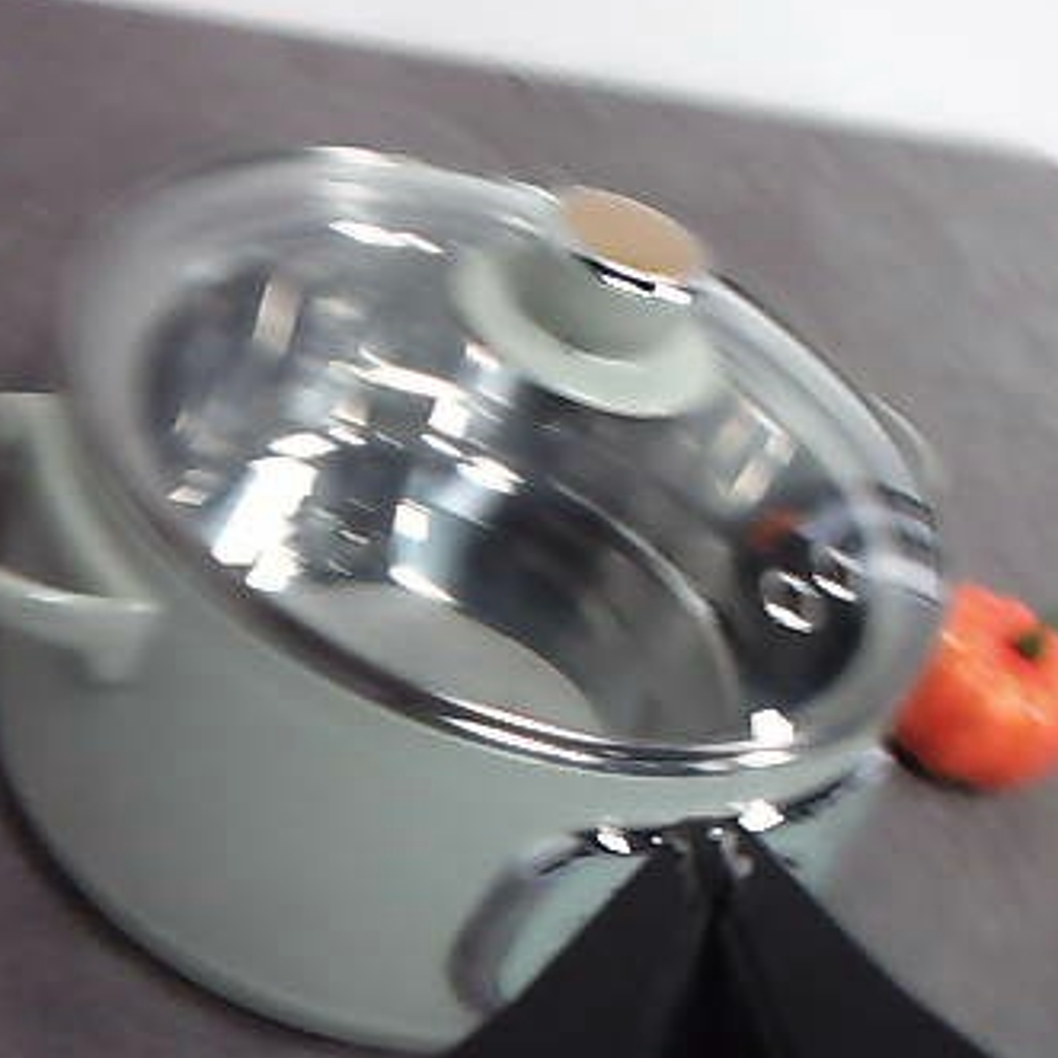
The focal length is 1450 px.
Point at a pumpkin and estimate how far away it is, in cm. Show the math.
Location: (992, 711)
Opposite edges: (963, 789), (1040, 617)
Apparent size = √((1040 - 963)² + (789 - 617)²) = 188 px
Actual size ≈ 7.4 cm
Distance = focal length × actual size / apparent size = 1450 × 7.4 / 188 = 57.1 cm
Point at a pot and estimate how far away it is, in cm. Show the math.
Location: (308, 864)
Opposite edges: (77, 253), (668, 827)
Apparent size = √((668 - 77)² + (827 - 253)²) = 824 px
Actual size ≈ 19.5 cm
Distance = focal length × actual size / apparent size = 1450 × 19.5 / 824 = 34.3 cm
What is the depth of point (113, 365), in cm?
33.2
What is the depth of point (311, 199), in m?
0.418
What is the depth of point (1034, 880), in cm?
54.5
